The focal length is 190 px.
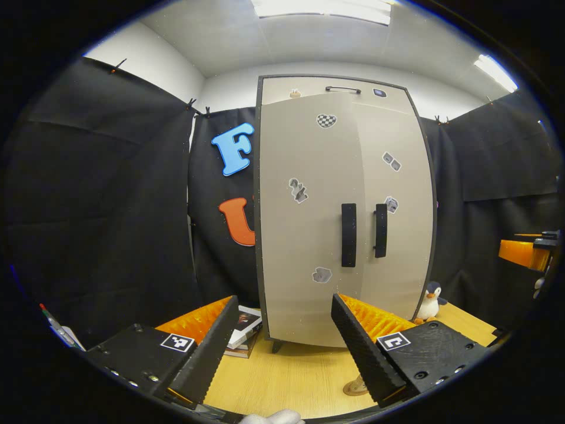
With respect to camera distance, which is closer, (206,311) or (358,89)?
(206,311)

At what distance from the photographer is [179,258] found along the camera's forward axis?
0.928 metres

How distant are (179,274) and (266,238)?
0.778 meters

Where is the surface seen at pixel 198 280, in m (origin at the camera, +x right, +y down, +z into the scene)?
(-0.554, 0.510, 1.077)

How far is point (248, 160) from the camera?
3.550ft

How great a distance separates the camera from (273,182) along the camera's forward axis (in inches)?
17.52

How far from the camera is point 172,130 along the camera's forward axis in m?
0.829

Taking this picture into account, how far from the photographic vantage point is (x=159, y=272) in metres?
0.758

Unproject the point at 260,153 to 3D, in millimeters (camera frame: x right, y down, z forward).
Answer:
(-57, -170, 457)

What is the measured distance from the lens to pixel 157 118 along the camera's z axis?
0.692 metres

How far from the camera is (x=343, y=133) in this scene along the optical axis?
1.269 ft

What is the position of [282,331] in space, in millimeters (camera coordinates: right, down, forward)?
(-3, 399, 452)

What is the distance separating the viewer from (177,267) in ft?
2.939

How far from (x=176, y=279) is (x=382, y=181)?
1.082 m

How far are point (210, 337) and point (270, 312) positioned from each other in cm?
44.7

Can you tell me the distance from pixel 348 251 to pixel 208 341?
0.355m

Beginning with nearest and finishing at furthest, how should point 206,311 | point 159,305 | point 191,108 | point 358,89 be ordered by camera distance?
point 206,311
point 358,89
point 159,305
point 191,108

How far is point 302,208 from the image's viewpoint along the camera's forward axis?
1.387 feet

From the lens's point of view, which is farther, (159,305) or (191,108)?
(191,108)

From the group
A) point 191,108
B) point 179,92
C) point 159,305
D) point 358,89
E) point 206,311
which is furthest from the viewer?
point 179,92

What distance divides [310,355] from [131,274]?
0.822 meters

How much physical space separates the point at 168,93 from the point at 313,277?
1.200 metres
